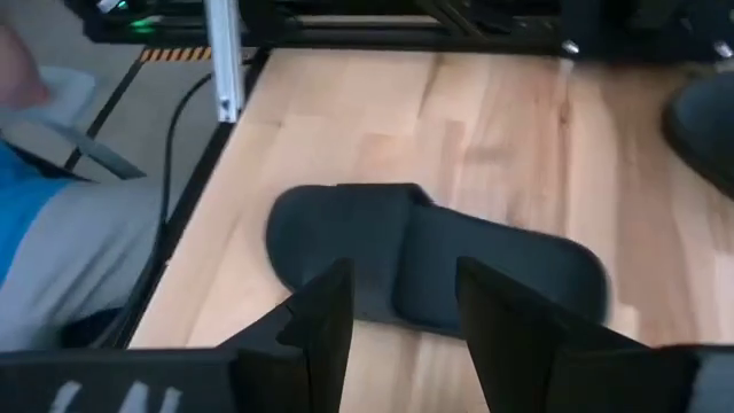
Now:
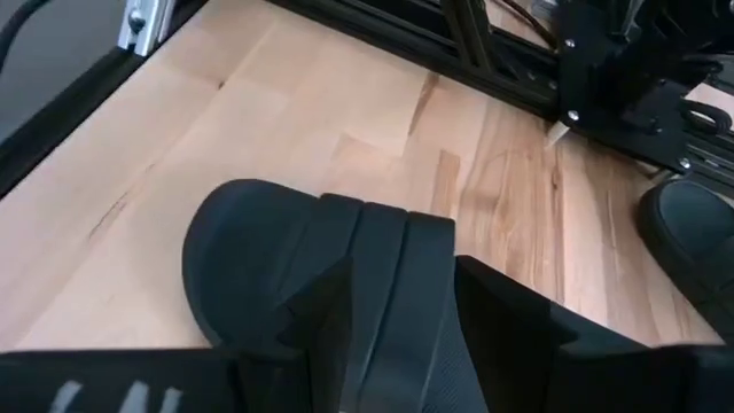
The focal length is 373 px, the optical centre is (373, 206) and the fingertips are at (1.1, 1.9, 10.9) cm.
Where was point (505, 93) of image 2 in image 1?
[503, 48]
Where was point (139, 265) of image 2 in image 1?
[250, 255]
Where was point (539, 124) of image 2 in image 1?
[548, 63]
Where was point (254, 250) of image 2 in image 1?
[301, 233]
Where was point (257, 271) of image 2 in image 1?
[303, 245]
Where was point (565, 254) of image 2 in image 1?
[572, 183]
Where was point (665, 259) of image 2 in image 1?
[694, 162]
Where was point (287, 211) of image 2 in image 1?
[317, 202]
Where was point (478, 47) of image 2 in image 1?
[461, 20]
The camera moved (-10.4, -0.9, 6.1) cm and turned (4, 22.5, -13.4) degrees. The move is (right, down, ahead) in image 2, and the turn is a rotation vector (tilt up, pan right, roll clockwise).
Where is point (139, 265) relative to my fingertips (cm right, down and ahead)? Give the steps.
In image 1: (250, 255)
Lens distortion: small
Corrected for the turn = (250, 255) rotated by (-4, -22.5, 13.4) degrees = (35, 240)
Parallax in x = 35 - 139 = -104 px
Pixels from centre = 35 - 373 = -338 px
Depth = (focal length · move right - pixels from centre · move ahead) / parallax = (373 · (-10.4) - (-338) · 6.1) / (-104) = (-3879.2 - (-2061.8)) / (-104) = -1817.4 / (-104) = 17.5 cm
Right of the camera = (x - centre x) · depth / focal length = (139 - 373) · 17.5 / 373 = -11.0 cm
Down from the camera = (y - centre y) · depth / focal length = (265 - 206) · 17.5 / 373 = 2.8 cm
Offset = (right, down, depth) - fingertips = (-11.0, 2.8, 17.5) - (1.1, 1.9, 10.9) = (-12.1, 0.9, 6.6) cm
Between the fingers? no
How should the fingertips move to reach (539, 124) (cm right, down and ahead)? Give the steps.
In image 1: (548, 63)
Lens distortion: small
Corrected for the turn = (548, 63) rotated by (-4, -22.5, 13.4) degrees = (411, 128)
Parallax in x = 411 - 539 = -128 px
Pixels from centre = 411 - 373 = 38 px
Depth = (focal length · move right - pixels from centre · move ahead) / parallax = (373 · (-10.4) - 38 · 6.1) / (-128) = (-3879.2 - 231.8) / (-128) = -4111 / (-128) = 32.1 cm
Right of the camera = (x - centre x) · depth / focal length = (539 - 373) · 32.1 / 373 = 14.3 cm
Down from the camera = (y - centre y) · depth / focal length = (124 - 206) · 32.1 / 373 = -7.1 cm
Offset = (right, down, depth) - fingertips = (14.3, -7.1, 32.1) - (1.1, 1.9, 10.9) = (13.2, -9.0, 21.2) cm
Between the fingers? no
